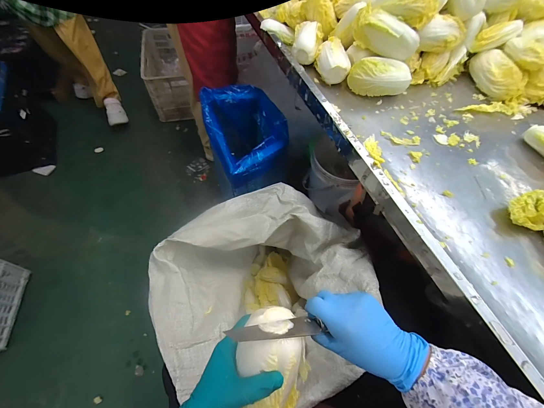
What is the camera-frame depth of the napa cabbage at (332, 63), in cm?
62.0
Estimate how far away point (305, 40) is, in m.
0.634
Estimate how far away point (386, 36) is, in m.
0.542
